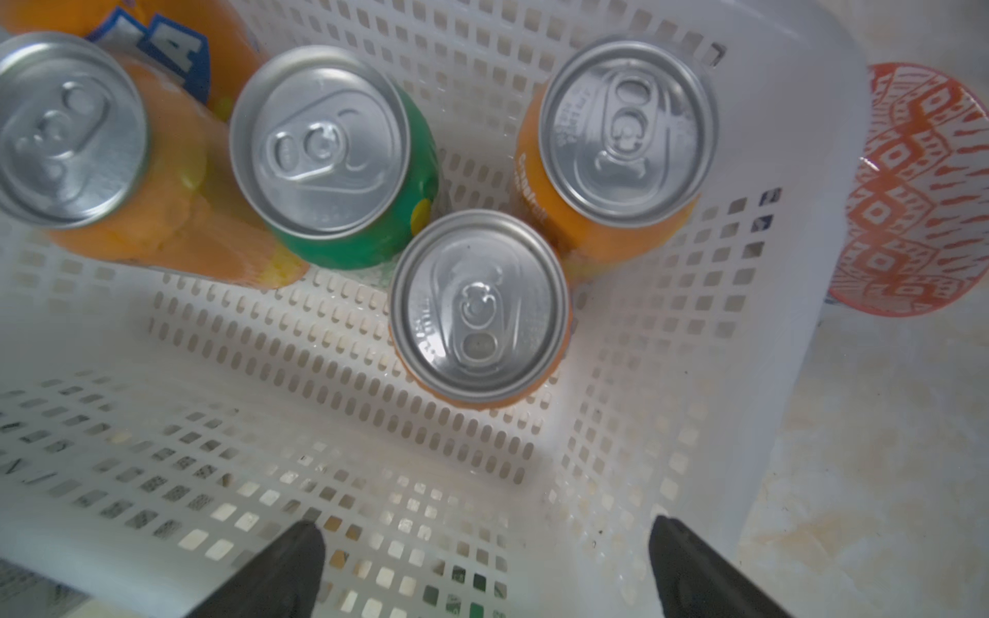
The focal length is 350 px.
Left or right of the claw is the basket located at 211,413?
left

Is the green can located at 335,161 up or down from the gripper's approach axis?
up

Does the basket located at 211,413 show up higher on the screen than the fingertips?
yes

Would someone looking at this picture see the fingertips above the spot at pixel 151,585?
yes

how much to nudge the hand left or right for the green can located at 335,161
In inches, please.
left 1.9 in

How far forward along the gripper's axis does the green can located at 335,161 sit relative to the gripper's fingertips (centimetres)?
5.3 cm

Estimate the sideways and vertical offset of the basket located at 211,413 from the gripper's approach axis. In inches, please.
left 6.1 in, then down 1.5 in

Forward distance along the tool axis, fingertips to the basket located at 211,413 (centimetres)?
8.6 cm

